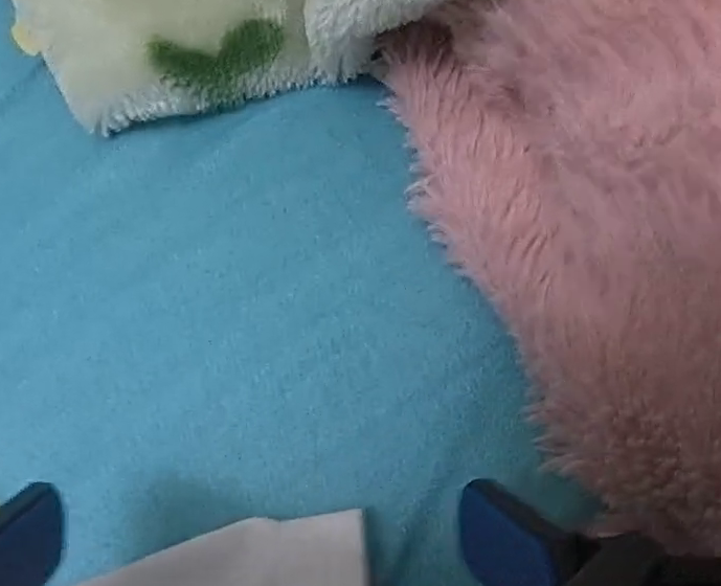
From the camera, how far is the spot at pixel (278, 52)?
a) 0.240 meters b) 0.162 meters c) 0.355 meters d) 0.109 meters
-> a
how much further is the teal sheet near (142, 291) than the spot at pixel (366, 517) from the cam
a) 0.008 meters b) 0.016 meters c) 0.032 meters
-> c
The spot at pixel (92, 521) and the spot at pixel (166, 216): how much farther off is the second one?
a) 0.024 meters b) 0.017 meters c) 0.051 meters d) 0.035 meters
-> d
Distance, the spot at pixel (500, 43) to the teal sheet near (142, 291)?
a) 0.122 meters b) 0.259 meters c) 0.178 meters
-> a
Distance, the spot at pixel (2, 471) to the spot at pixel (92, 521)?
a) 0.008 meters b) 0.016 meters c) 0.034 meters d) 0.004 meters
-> c
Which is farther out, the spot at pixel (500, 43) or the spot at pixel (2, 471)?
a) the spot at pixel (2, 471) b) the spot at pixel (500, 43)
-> a
